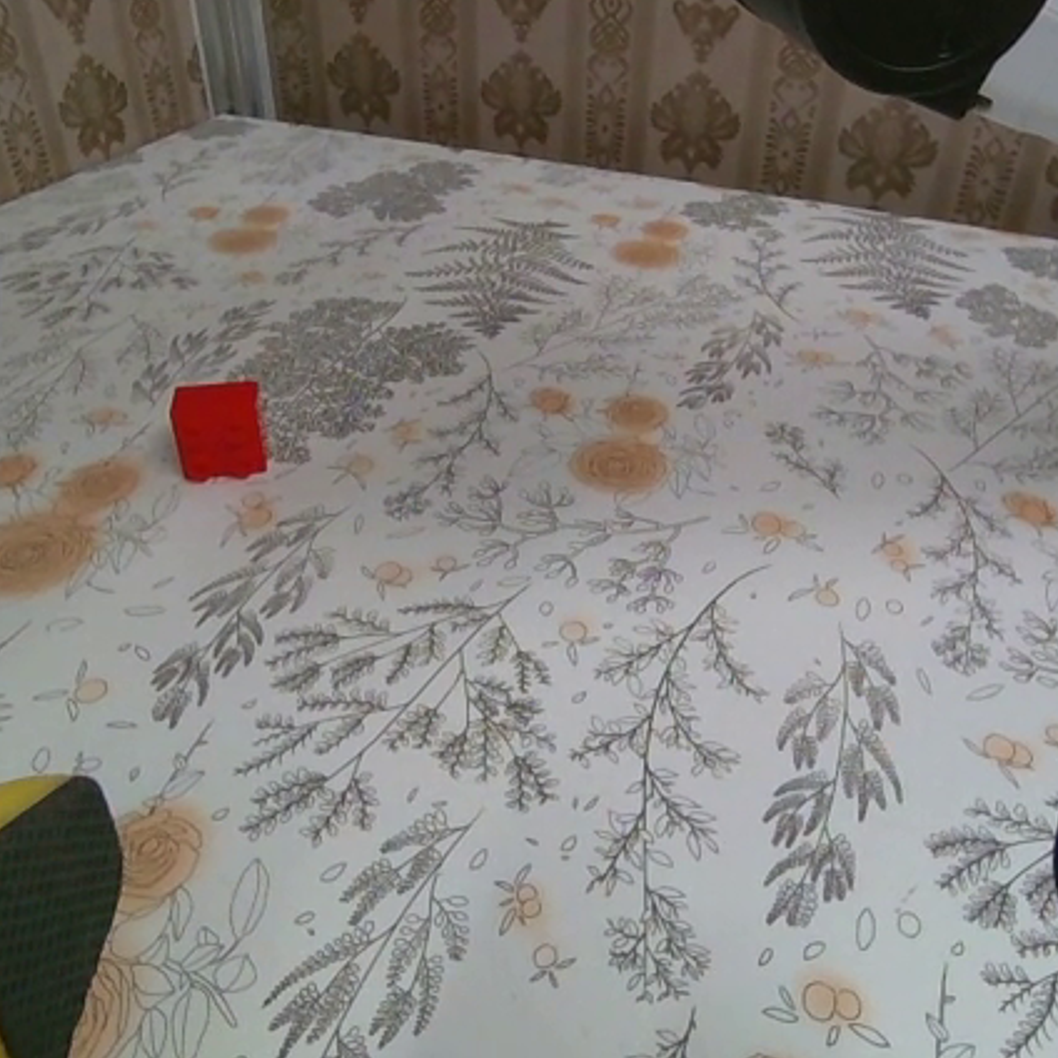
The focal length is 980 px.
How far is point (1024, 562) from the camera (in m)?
0.353
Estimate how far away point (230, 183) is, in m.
0.652
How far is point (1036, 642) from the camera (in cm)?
32.0
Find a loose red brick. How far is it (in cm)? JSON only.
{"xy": [220, 430], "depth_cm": 36.9}
